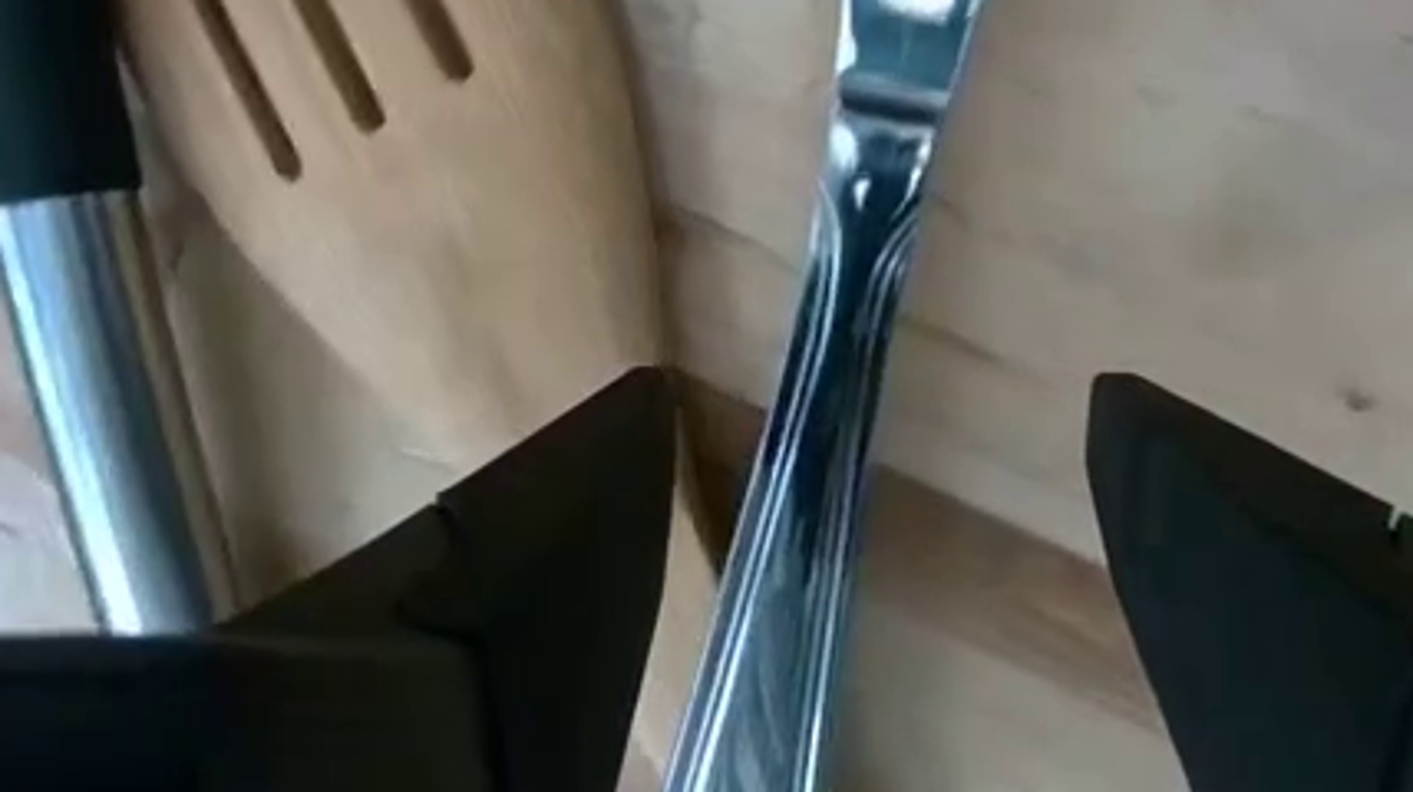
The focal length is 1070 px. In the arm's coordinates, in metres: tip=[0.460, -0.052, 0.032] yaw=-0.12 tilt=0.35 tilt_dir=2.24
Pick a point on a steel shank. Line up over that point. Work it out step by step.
Steel shank: pixel (100, 414)
Spot straight below the gripper: (929, 397)
Gap right in the picture ≈ -0.097 m
Gap up in the picture ≈ -0.002 m
Picture right, in the arm's axes = (cos(yaw), sin(yaw)) = (cos(-0.12), sin(-0.12)) = (0.993, -0.120)
Picture up, in the arm's axes = (-sin(yaw), cos(yaw)) = (0.120, 0.993)
Move = gap right × picture right + gap up × picture up = -0.097 × (0.993, -0.120) + (-0.002) × (0.120, 0.993) = (-0.097, 0.010) m
Goal = tip + move = (0.460, -0.052) + (-0.097, 0.010) = (0.363, -0.042) m
Length of the move = √((-0.097)² + 0.010²) = 0.098 m
Already lined up (within 0.02 m)? 0.098 ≥ 0.02, so no
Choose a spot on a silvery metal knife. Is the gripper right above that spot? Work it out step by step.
Silvery metal knife: pixel (866, 209)
Spot straight below the gripper: (929, 397)
Gap right in the picture ≈ -0.006 m
Gap up in the picture ≈ 0.022 m
Picture right, in the arm's axes = (cos(yaw), sin(yaw)) = (cos(-0.12), sin(-0.12)) = (0.993, -0.120)
Picture up, in the arm's axes = (-sin(yaw), cos(yaw)) = (0.120, 0.993)
Move = gap right × picture right + gap up × picture up = -0.006 × (0.993, -0.120) + 0.022 × (0.120, 0.993) = (-0.003, 0.023) m
Goal = tip + move = (0.460, -0.052) + (-0.003, 0.023) = (0.457, -0.029) m
Length of the move = √((-0.003)² + 0.023²) = 0.023 m
Lined up (within 0.02 m)? 0.023 ≥ 0.02, so no
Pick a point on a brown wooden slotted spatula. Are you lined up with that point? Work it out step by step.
Brown wooden slotted spatula: pixel (354, 74)
Spot straight below the gripper: (929, 397)
Gap right in the picture ≈ -0.064 m
Gap up in the picture ≈ 0.039 m
Picture right, in the arm's axes = (cos(yaw), sin(yaw)) = (cos(-0.12), sin(-0.12)) = (0.993, -0.120)
Picture up, in the arm's axes = (-sin(yaw), cos(yaw)) = (0.120, 0.993)
Move = gap right × picture right + gap up × picture up = -0.064 × (0.993, -0.120) + 0.039 × (0.120, 0.993) = (-0.059, 0.046) m
Goal = tip + move = (0.460, -0.052) + (-0.059, 0.046) = (0.401, -0.006) m
Length of the move = √((-0.059)² + 0.046²) = 0.075 m
Lined up (within 0.02 m)? 0.075 ≥ 0.02, so no
